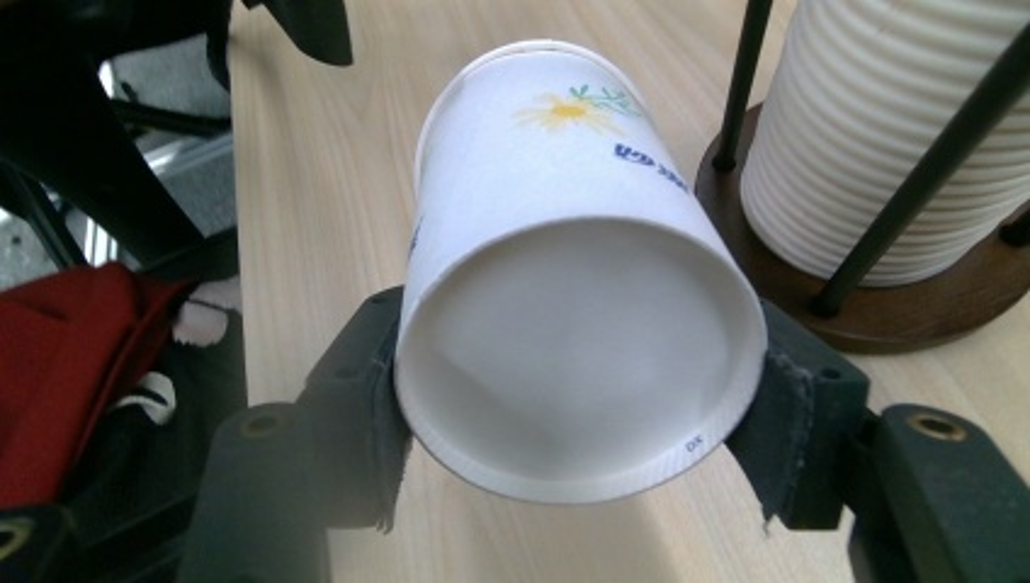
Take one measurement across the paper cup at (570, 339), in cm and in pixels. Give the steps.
True size ≈ 8.0 cm
Edge pixels: (435, 107), (654, 482)
Size in the image = √((654 − 435)² + (482 − 107)²) = 434 px
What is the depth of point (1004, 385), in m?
0.16
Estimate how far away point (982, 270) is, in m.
0.16
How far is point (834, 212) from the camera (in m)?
0.15
